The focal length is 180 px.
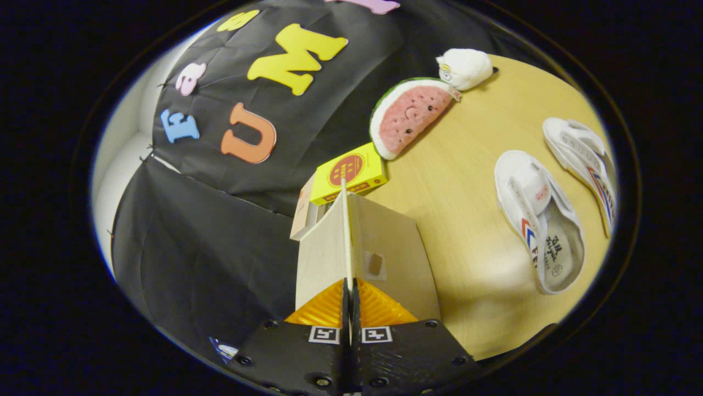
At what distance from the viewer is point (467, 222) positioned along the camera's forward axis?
0.26 m

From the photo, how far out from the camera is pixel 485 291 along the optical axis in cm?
17.4

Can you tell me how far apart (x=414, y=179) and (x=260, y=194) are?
0.92 meters

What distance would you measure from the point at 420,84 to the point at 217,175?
3.826ft

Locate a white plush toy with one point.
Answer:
[466,67]

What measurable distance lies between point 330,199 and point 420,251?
0.36 metres

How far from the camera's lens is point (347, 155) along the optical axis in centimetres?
59.1

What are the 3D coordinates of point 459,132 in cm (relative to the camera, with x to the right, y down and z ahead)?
(24.7, -18.8, 34.3)

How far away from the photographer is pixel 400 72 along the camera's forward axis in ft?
1.67

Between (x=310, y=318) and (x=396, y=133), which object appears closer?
(x=310, y=318)

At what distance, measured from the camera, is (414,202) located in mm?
384

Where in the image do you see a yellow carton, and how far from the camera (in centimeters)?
[351, 171], 53.5 centimeters

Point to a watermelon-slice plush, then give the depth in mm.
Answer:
[409, 113], 385 mm

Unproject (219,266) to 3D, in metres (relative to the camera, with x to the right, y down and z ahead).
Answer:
(-0.726, 0.396, 0.656)

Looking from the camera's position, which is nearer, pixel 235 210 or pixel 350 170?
pixel 350 170

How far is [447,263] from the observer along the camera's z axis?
255mm

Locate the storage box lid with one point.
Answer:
(347, 236)

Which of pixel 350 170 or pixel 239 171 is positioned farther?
pixel 239 171

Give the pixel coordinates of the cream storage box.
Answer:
(392, 258)

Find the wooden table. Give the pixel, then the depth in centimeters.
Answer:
(461, 220), 26.9 centimeters

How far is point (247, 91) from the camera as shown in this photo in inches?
20.65

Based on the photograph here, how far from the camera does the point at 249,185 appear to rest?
0.91m

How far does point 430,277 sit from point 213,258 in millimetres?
996
